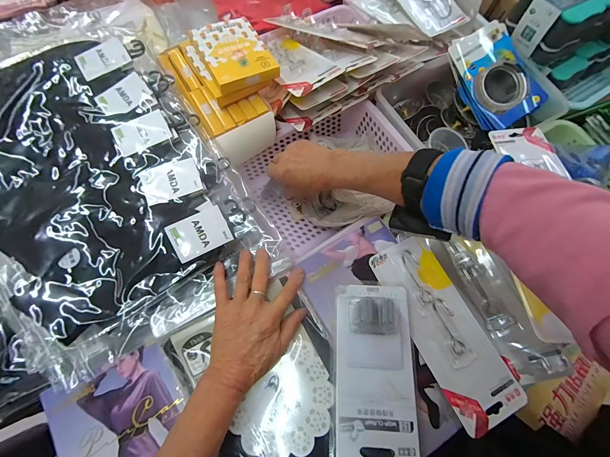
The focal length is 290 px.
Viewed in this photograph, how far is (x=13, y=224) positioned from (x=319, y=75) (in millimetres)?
457

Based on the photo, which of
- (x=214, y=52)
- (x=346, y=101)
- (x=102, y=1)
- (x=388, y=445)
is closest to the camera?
(x=388, y=445)

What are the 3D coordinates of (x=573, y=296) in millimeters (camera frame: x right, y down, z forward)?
(178, 45, 193)

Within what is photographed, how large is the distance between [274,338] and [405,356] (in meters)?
0.158

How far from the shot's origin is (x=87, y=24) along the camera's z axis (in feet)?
2.154

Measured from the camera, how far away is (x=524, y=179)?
22.3 centimetres

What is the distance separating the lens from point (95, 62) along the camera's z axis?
16.80 inches

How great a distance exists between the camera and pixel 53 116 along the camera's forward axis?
38.4 cm

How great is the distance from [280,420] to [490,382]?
0.843 ft

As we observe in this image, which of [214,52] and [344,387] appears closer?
[344,387]

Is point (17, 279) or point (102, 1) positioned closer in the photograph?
point (17, 279)

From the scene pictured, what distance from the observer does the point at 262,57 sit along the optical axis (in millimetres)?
450

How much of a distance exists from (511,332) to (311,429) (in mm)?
276

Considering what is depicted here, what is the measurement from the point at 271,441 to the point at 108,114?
18.41 inches

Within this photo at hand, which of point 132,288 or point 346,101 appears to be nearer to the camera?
point 132,288

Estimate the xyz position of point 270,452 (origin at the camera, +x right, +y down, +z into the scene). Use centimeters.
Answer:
(-3.8, 24.8, 32.3)

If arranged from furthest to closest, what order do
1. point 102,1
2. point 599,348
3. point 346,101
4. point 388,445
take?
point 102,1 > point 346,101 > point 388,445 > point 599,348

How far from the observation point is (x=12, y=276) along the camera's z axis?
324mm

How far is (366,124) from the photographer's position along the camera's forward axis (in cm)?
56.0

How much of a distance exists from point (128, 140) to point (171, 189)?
99 millimetres

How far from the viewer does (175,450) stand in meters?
0.262

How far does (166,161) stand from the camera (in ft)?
1.280

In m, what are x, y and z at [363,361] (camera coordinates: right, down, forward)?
(0.070, 0.158, 0.348)
